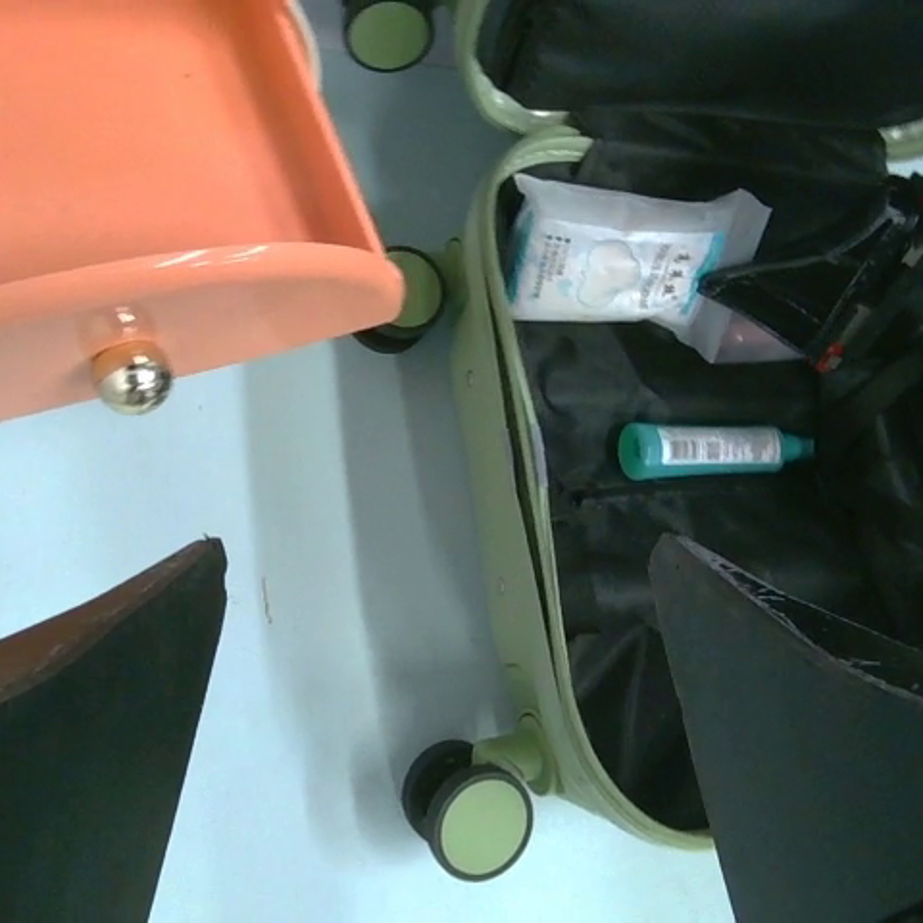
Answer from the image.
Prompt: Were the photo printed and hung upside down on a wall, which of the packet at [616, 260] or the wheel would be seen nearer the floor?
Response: the packet

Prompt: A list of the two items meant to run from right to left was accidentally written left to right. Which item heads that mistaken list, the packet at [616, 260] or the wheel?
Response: the wheel

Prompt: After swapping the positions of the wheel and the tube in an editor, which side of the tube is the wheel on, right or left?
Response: right

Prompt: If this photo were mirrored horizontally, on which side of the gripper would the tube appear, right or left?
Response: left

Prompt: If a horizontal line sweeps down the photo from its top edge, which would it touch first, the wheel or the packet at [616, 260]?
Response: the packet

